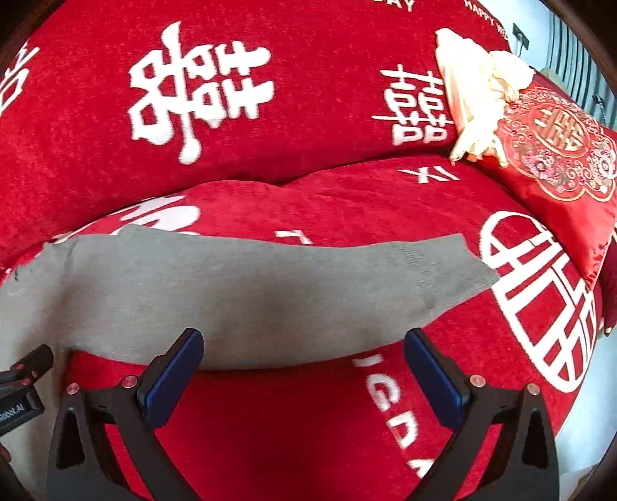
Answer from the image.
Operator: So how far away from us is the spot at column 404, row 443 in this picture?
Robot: 118 mm
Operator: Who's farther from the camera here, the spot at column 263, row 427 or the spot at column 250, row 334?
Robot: the spot at column 250, row 334
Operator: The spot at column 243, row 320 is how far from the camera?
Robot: 165 mm
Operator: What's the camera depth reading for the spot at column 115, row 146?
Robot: 200 mm
